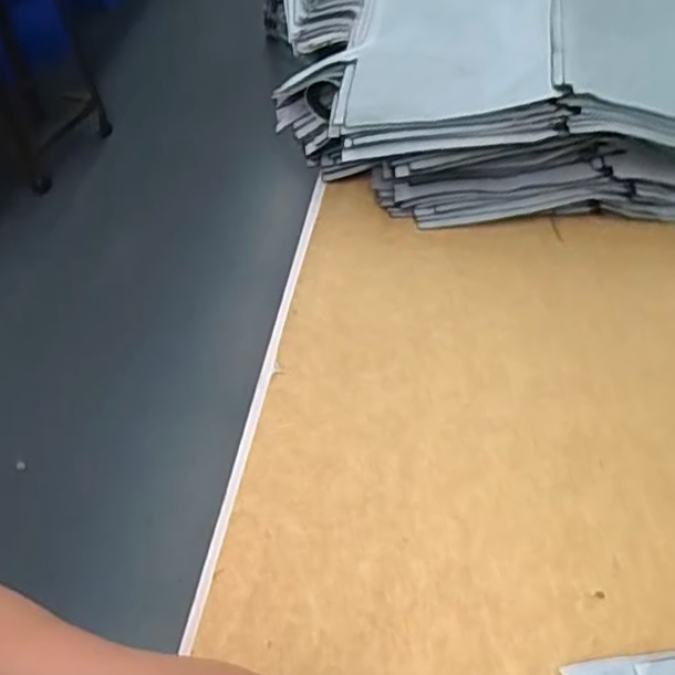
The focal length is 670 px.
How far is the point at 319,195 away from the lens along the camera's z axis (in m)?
0.462

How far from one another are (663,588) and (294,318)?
0.726ft

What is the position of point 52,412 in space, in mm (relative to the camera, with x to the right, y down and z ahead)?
(-937, 252, 2113)

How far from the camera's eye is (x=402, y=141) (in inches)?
16.71

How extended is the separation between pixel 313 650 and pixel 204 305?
1.711 m

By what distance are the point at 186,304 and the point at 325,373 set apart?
1646 mm

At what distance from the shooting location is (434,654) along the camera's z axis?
259 mm

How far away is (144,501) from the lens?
83.05 inches

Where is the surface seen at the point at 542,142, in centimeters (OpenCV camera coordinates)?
(11.5, -10.8, 41.4)

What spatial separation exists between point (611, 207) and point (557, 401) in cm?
14.8

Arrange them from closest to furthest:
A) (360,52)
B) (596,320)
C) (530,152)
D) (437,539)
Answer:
(437,539)
(596,320)
(530,152)
(360,52)

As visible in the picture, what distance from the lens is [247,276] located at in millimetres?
1825

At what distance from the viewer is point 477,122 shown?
41.2 centimetres

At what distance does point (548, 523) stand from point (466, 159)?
220 millimetres

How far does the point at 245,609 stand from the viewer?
10.62 inches

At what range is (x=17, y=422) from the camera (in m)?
2.112

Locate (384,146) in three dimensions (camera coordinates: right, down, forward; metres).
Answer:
(0.026, -0.112, 0.429)

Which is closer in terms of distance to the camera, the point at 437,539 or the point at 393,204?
the point at 437,539

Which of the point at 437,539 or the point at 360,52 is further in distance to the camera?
the point at 360,52

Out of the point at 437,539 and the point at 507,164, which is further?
the point at 507,164

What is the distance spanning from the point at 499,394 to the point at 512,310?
0.056 meters

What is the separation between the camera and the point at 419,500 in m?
0.309

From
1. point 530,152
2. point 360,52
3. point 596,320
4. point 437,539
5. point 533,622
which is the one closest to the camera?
point 533,622
